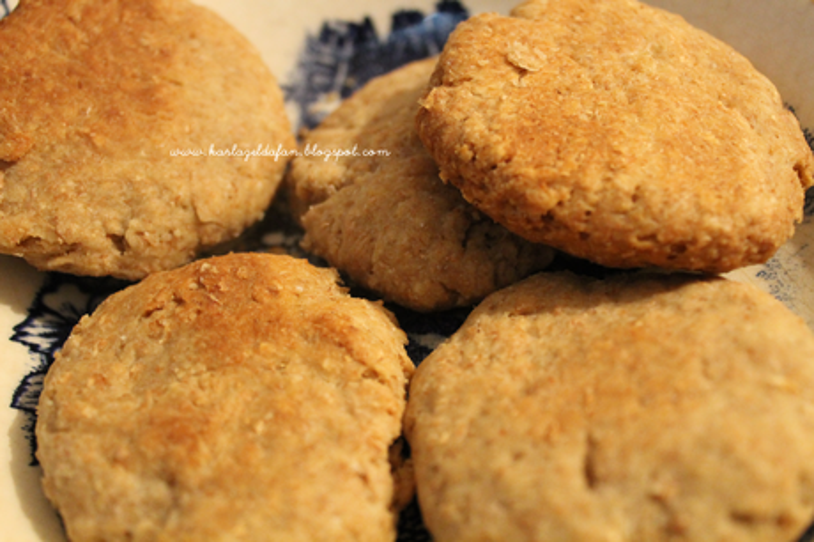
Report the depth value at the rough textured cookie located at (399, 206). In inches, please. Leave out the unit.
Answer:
6.3
